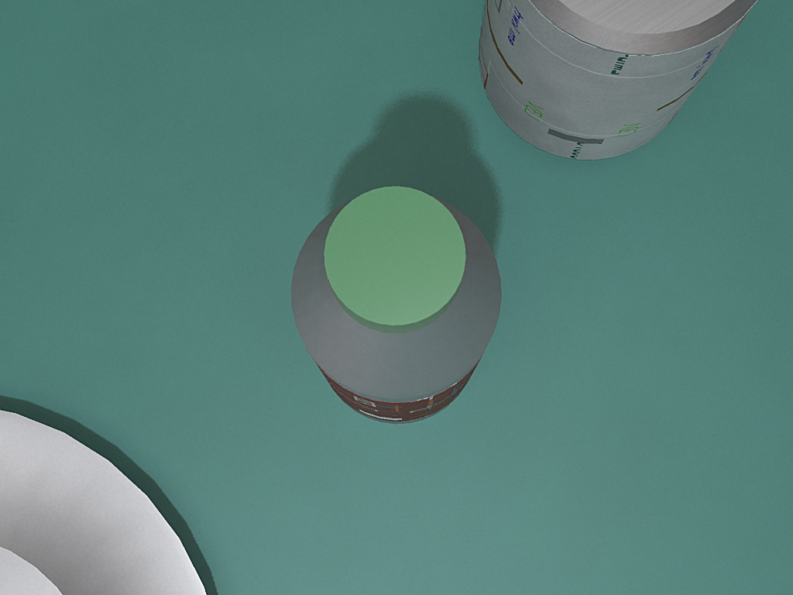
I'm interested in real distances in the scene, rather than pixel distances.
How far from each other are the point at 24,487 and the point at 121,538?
3.6 cm

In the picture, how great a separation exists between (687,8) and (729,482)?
0.166 metres

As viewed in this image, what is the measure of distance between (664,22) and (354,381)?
122 mm

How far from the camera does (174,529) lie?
16.02 inches

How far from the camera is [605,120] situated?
37.8 centimetres

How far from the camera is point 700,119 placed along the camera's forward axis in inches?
16.87

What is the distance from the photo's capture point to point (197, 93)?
0.431m

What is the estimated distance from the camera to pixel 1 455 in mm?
399

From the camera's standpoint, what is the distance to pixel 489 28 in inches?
15.11

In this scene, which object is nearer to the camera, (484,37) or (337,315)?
(337,315)

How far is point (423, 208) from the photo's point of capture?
26.4 centimetres

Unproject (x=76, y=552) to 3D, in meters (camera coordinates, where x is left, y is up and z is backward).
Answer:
(0.103, -0.081, -0.397)

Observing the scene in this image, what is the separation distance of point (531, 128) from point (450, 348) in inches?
5.39

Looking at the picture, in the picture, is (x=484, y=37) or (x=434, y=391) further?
(x=484, y=37)

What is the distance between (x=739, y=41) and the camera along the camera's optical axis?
0.433 m

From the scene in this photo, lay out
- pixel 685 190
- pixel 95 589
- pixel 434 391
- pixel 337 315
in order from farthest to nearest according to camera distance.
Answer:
pixel 685 190 → pixel 95 589 → pixel 434 391 → pixel 337 315

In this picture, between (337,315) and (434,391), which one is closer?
(337,315)

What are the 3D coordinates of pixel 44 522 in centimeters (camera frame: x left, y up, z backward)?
(11.3, -7.2, -39.8)

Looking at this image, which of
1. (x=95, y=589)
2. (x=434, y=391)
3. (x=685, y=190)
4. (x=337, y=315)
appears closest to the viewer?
(x=337, y=315)

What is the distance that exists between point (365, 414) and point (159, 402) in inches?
2.77

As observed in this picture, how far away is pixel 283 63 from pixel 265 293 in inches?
3.21

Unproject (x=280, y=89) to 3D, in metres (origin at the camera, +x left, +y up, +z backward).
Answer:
(0.040, 0.072, -0.431)

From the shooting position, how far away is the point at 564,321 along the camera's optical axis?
0.417 metres
